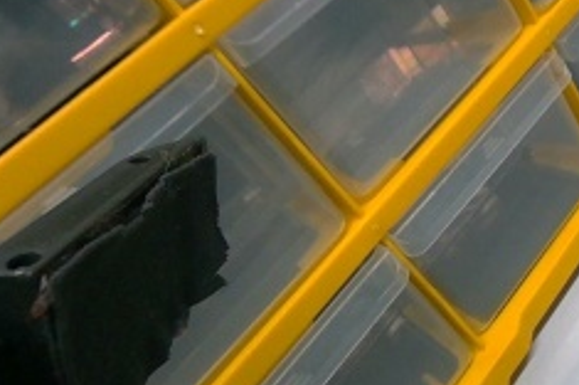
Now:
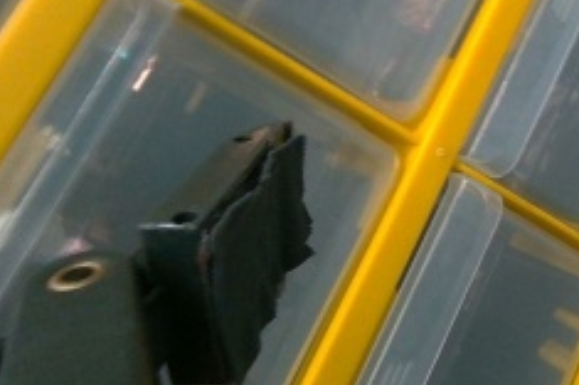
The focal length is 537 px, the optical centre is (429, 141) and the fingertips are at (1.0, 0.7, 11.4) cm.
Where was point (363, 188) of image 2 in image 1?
[308, 236]
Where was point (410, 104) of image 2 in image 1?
[362, 185]
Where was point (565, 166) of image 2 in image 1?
[464, 261]
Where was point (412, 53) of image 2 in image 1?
[377, 134]
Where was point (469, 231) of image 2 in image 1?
[378, 292]
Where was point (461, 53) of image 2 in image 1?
[411, 159]
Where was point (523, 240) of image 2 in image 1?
[414, 311]
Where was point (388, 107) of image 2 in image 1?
[344, 180]
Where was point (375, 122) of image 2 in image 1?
[332, 188]
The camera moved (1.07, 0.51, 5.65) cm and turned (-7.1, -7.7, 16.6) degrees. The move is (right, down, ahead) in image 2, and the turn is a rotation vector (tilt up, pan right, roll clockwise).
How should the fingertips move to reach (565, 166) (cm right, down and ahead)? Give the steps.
Same point in image 1: (464, 261)
Lens distortion: small
Without the rotation = (464, 261) rotated by (7.1, 7.7, -16.6) degrees = (559, 170)
Shift in x = 559 - 565 = -6 px, too small to triangulate
Estimated depth ~ 18.3 cm
Right of the camera = (x - centre x) * depth / focal length = (565 - 429) * 18.3 / 537 = 4.6 cm
Down from the camera = (y - centre y) * depth / focal length = (166 - 141) * 18.3 / 537 = 0.9 cm
From the fingertips = (right, down, depth) - fingertips = (4.6, 0.9, 18.3) - (1.0, 0.7, 11.4) = (3.6, 0.2, 6.9) cm
Between the fingers? no
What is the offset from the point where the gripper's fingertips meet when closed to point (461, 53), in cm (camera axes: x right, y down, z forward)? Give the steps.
Same point in image 1: (411, 159)
Lens distortion: small
Without the rotation = (411, 159) rotated by (7.1, 7.7, -16.6) degrees = (479, 87)
Shift in y = 87 - 53 = 34 px
Pixels from centre = 87 - 141 = -54 px
Depth = (focal length * move down - pixels from centre * move ahead) / shift = (537 * 0.51 - (-54) * 5.65) / 34 = (273.87 - (-305.1)) / 34 = 578.97 / 34 = 17.0 cm
Right of the camera = (x - centre x) * depth / focal length = (461 - 429) * 17.0 / 537 = 1.0 cm
Down from the camera = (y - centre y) * depth / focal length = (53 - 141) * 17.0 / 537 = -2.8 cm
From the fingertips = (right, down, depth) - fingertips = (1.0, -2.8, 17.0) - (1.0, 0.7, 11.4) = (0.0, -3.5, 5.6) cm
Between the fingers? no
